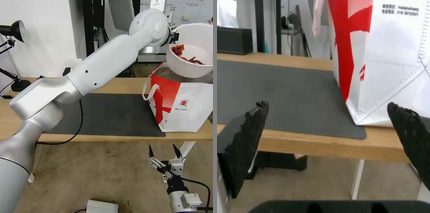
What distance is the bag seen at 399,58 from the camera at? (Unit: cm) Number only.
25

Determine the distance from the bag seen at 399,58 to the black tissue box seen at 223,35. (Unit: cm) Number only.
79

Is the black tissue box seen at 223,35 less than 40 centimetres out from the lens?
No

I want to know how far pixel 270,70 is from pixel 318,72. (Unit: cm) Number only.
19

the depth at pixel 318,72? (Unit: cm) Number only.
59

